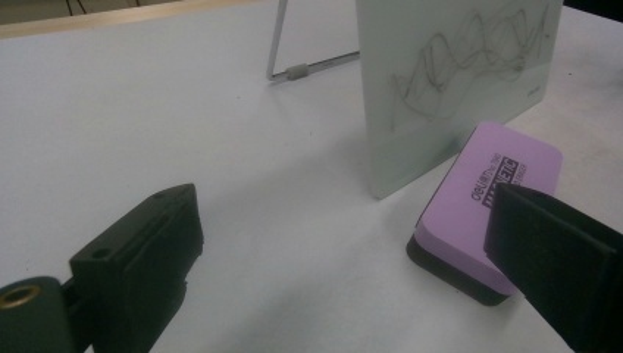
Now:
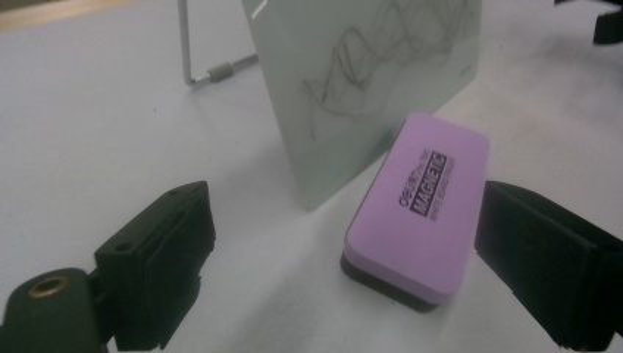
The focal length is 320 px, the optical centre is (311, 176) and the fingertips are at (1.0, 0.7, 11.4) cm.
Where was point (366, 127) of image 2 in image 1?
[438, 128]
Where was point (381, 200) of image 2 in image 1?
[454, 192]
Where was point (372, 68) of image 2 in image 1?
[451, 73]
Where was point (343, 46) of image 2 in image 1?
[429, 48]
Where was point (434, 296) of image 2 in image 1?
[506, 285]
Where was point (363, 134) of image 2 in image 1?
[434, 135]
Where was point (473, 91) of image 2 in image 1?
[541, 112]
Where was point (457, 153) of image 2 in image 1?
[529, 161]
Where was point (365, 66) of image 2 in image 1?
[445, 71]
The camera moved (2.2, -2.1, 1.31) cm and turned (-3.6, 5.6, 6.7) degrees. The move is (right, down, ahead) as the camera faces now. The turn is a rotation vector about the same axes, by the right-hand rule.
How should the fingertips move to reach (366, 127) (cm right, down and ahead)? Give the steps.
Same point in image 1: (438, 128)
Lens distortion: small
Corrected for the turn = (438, 128) rotated by (3.6, -5.6, -6.7) degrees = (397, 97)
Parallax in x = 397 - 366 = 31 px
Pixels from centre = 397 - 311 = 86 px
Depth = (focal length * move right - pixels from centre * move ahead) / parallax = (320 * 2.2 - 86 * 1.31) / 31 = (704 - 112.66) / 31 = 591.34 / 31 = 19.1 cm
Right of the camera = (x - centre x) * depth / focal length = (366 - 311) * 19.1 / 320 = 3.3 cm
Down from the camera = (y - centre y) * depth / focal length = (127 - 176) * 19.1 / 320 = -2.9 cm
Offset = (right, down, depth) - fingertips = (3.3, -2.9, 19.1) - (1.0, 0.7, 11.4) = (2.3, -3.6, 7.7) cm
Between the fingers? no
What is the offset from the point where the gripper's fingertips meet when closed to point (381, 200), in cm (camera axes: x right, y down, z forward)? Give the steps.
Same point in image 1: (454, 192)
Lens distortion: small
Corrected for the turn = (454, 192) rotated by (3.6, -5.6, -6.7) degrees = (418, 157)
Parallax in y = 157 - 200 = -43 px
Pixels from centre = 157 - 176 = -19 px
Depth = (focal length * move down - pixels from centre * move ahead) / parallax = (320 * (-2.1) - (-19) * 1.31) / (-43) = (-672 - (-24.89)) / (-43) = -647.11 / (-43) = 15.0 cm
Right of the camera = (x - centre x) * depth / focal length = (381 - 311) * 15.0 / 320 = 3.3 cm
Down from the camera = (y - centre y) * depth / focal length = (200 - 176) * 15.0 / 320 = 1.1 cm
Offset = (right, down, depth) - fingertips = (3.3, 1.1, 15.0) - (1.0, 0.7, 11.4) = (2.3, 0.4, 3.6) cm
Between the fingers? no
